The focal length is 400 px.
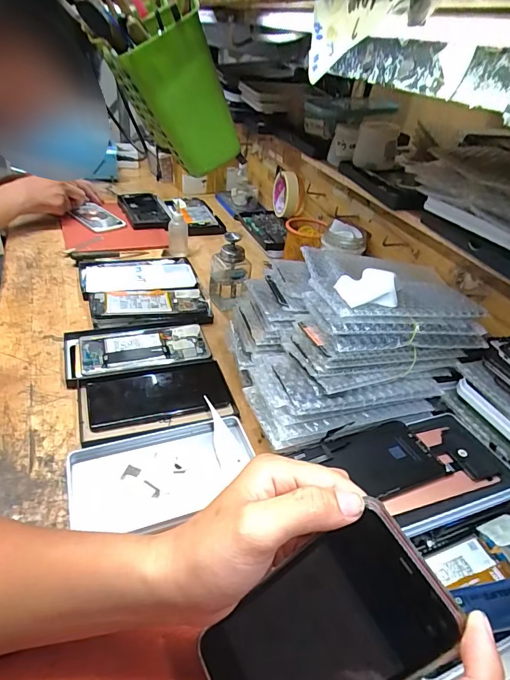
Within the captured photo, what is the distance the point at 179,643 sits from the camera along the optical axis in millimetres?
289

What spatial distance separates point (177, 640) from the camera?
11.45 inches

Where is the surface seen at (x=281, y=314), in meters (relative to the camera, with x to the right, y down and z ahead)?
(0.031, -0.028, 0.452)

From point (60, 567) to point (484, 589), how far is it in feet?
0.97

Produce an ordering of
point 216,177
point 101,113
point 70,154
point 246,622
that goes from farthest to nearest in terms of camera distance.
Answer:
point 216,177
point 70,154
point 101,113
point 246,622

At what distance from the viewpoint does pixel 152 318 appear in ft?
1.90

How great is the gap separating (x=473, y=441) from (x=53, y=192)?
77.7 centimetres

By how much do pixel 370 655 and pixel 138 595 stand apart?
0.13 meters

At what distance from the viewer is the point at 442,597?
19.4 cm

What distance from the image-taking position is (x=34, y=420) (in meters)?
0.43

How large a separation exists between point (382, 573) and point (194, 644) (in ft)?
0.55

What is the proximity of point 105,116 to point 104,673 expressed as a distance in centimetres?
86.8

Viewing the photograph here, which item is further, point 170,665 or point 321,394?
point 321,394

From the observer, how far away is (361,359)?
38.8cm

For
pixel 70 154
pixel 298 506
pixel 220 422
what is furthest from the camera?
pixel 70 154

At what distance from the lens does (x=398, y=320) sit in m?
0.39

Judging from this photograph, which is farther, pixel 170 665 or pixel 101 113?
pixel 101 113

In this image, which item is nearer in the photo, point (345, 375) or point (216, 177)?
point (345, 375)

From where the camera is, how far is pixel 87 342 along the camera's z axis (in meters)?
0.52

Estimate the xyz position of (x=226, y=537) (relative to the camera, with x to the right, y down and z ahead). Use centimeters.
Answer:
(-1.5, 10.3, 20.7)

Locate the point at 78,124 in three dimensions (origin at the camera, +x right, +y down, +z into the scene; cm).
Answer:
(-35.3, -43.1, 79.9)

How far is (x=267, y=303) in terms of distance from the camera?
0.47 meters

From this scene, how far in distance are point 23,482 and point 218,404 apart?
0.21 meters
